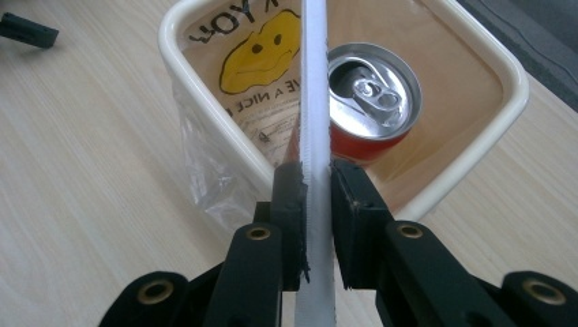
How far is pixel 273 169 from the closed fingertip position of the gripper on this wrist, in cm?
2.1

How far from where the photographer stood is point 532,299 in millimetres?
51

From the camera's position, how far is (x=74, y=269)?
0.765 ft

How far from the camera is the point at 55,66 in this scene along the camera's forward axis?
29.1 centimetres

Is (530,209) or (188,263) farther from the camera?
(530,209)

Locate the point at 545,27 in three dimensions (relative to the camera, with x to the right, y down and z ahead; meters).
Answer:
(1.179, -0.621, 1.351)

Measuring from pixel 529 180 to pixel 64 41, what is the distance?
50.6cm

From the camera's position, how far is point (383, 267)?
2.77 inches

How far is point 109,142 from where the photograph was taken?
0.272m

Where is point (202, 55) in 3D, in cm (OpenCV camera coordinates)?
(-5.2, -6.6, 17.9)

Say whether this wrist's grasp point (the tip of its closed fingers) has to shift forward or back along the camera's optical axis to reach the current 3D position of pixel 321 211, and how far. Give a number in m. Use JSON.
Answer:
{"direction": "back", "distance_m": 0.021}

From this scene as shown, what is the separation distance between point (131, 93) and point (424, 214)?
0.285 meters

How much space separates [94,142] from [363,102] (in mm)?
250

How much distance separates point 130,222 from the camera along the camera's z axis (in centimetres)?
25.0

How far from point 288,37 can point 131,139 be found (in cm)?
17.1

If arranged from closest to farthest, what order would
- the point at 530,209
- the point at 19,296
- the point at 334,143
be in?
the point at 334,143, the point at 19,296, the point at 530,209

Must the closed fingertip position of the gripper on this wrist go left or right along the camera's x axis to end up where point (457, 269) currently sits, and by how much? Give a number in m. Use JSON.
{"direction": "right", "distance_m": 0.023}

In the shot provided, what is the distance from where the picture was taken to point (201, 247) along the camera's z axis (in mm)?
252

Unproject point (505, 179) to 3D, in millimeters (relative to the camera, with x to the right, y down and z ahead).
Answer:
(227, 17, 308)

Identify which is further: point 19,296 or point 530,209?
point 530,209

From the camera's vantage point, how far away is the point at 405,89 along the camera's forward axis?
0.144m

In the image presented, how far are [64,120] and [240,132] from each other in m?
0.236

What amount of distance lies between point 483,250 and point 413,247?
275 millimetres

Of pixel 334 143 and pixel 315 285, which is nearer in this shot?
pixel 315 285

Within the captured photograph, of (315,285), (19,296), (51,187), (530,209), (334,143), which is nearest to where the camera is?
(315,285)

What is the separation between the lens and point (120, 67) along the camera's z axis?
30.0 cm

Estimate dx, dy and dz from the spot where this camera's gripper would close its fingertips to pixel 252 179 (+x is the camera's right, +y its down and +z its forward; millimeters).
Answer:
(-25, 1, 22)
